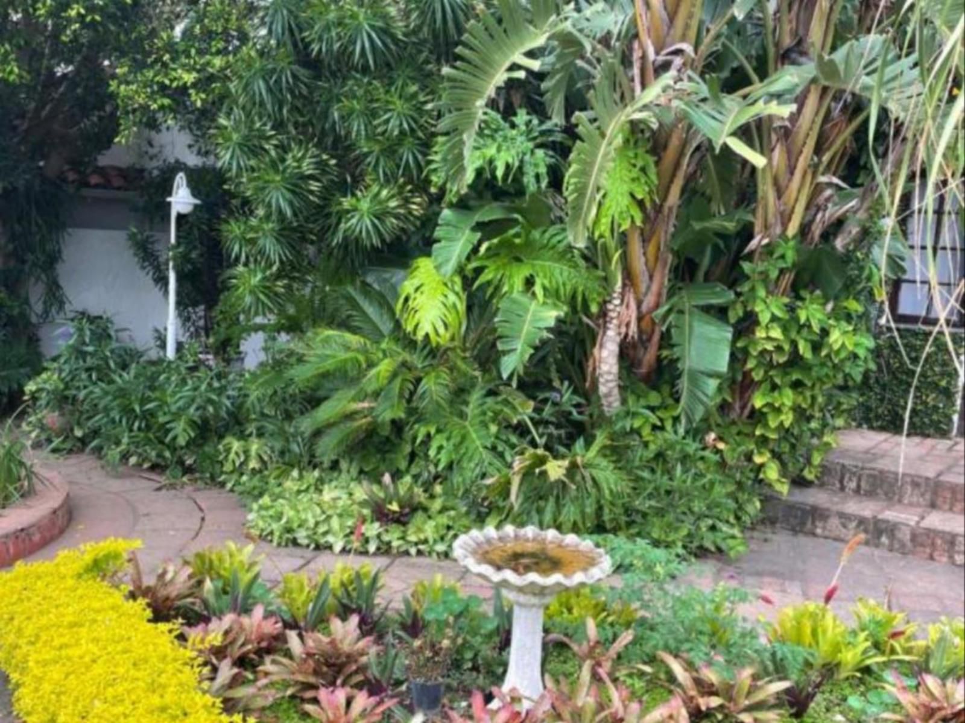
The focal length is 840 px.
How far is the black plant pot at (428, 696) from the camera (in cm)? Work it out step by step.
Edges: (410, 694), (443, 694)
Actual span ~ 11.1 cm
Span in the image = 443 - 410 = 33 px
Depth = focal length * actual span / span in the image = 840 * 11.1 / 33 = 282.5 cm
